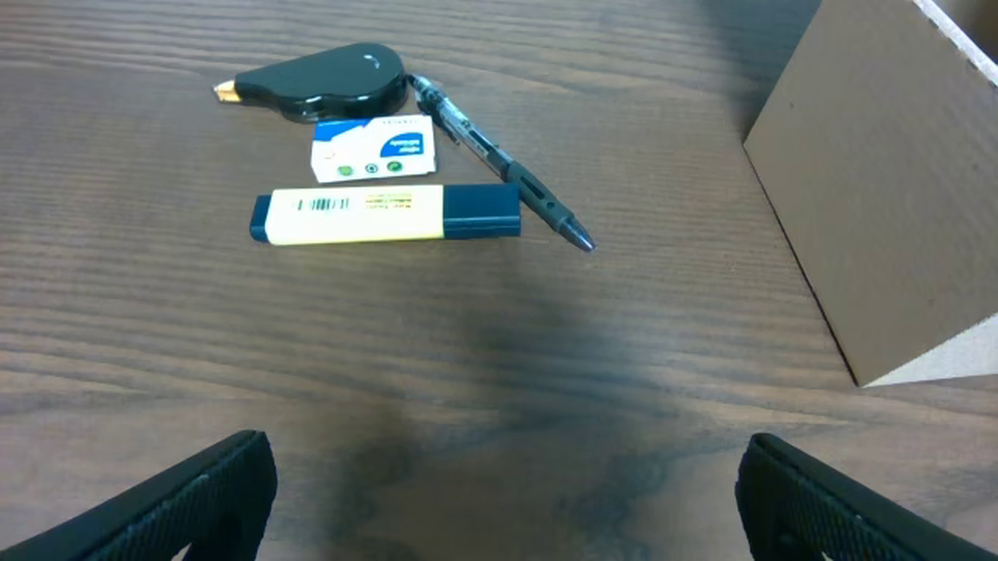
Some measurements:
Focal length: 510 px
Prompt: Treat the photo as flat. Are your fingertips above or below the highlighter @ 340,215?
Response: In the photo, the fingertips are below the highlighter @ 340,215.

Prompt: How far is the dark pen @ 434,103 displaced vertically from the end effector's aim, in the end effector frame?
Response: Offset is 4.0 centimetres up.

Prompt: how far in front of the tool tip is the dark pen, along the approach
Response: About 20.3 centimetres.

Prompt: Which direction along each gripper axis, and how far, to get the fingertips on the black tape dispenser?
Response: Roughly 8.1 centimetres to the left, 5.0 centimetres up and 20.0 centimetres forward.

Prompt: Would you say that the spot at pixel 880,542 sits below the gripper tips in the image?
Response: Yes.

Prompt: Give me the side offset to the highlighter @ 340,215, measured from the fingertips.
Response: That's 6.8 centimetres to the left.

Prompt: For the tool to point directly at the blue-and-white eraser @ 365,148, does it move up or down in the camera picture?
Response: Camera frame says up.

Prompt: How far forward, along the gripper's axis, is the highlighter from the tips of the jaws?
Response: 13.4 centimetres or so.

